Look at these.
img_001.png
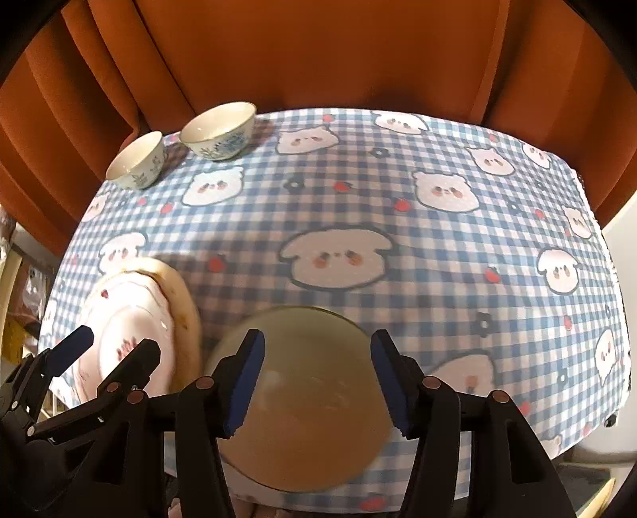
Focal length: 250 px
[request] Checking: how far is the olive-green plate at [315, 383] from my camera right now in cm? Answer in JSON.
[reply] {"answer_cm": 14.2}
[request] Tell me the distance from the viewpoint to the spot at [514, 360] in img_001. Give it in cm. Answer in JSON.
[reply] {"answer_cm": 18.8}
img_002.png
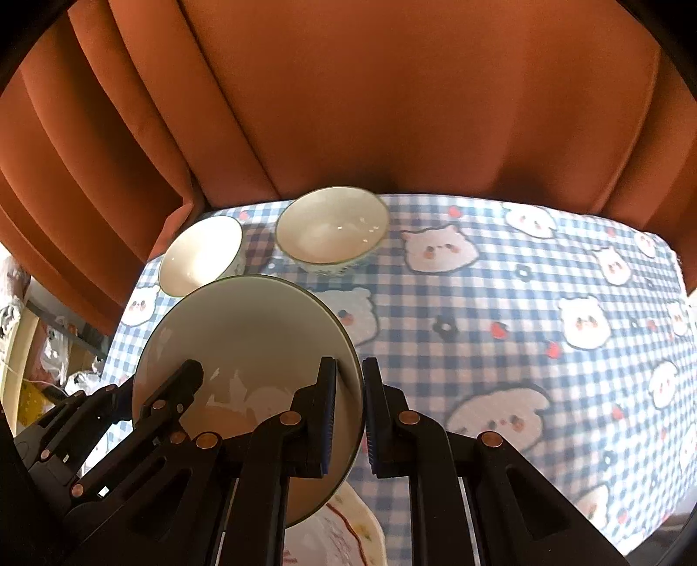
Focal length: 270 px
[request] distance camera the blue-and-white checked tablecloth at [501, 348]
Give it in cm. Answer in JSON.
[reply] {"answer_cm": 25.0}
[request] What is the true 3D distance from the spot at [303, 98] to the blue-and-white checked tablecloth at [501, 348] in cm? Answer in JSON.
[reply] {"answer_cm": 36.6}
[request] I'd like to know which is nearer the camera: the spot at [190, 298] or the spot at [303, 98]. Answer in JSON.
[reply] {"answer": "spot at [190, 298]"}
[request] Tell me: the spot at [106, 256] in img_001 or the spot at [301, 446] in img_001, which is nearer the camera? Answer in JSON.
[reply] {"answer": "spot at [301, 446] in img_001"}
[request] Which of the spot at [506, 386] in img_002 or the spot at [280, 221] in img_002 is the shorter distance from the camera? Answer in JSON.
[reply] {"answer": "spot at [506, 386] in img_002"}
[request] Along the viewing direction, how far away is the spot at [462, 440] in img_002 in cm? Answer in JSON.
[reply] {"answer_cm": 6.8}
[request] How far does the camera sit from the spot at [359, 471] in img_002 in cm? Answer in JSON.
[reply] {"answer_cm": 20.8}
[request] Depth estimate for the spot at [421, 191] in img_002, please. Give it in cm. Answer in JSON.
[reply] {"answer_cm": 37.9}
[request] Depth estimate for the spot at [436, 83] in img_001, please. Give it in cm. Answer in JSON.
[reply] {"answer_cm": 30.2}
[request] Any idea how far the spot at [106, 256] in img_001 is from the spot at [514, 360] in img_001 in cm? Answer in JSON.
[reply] {"answer_cm": 56.9}
